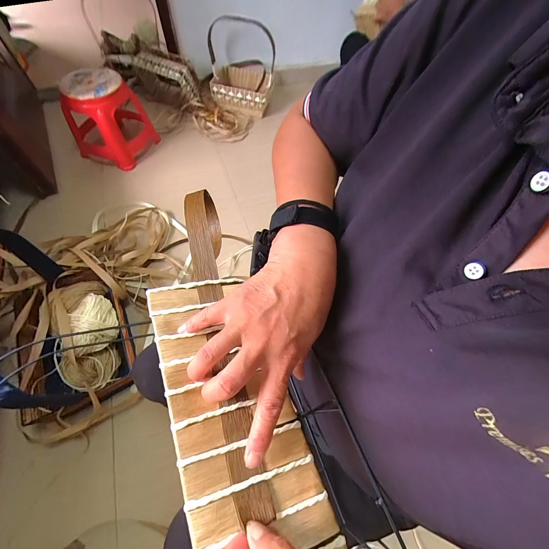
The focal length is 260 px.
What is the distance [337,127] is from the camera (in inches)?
11.31

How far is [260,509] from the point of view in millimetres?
197

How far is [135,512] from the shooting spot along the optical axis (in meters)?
0.698

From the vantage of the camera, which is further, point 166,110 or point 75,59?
point 75,59

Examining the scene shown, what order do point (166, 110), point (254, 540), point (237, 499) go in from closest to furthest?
1. point (254, 540)
2. point (237, 499)
3. point (166, 110)

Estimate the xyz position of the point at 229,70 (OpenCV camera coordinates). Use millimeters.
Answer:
(-235, -1069, 1380)

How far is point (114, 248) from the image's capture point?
3.434ft

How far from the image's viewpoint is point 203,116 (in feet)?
4.540

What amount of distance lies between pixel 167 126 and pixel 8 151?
70.6 centimetres

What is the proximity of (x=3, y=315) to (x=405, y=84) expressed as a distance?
1244 mm

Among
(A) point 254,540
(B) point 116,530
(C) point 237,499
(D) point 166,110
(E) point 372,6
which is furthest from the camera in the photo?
(D) point 166,110

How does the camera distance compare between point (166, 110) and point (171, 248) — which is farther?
point (166, 110)

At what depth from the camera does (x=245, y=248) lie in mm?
1091

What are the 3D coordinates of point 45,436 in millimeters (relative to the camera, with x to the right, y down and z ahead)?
(-610, 432, 700)

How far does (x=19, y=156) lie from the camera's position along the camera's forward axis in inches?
40.13

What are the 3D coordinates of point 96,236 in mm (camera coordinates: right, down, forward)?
(-682, -144, 1003)

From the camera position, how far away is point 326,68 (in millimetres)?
1637

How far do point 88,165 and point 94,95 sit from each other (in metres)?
0.343

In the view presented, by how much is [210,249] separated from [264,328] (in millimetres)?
139

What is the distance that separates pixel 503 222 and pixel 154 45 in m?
2.114

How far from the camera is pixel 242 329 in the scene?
210mm

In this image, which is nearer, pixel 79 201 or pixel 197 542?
pixel 197 542

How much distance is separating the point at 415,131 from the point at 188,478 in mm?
318
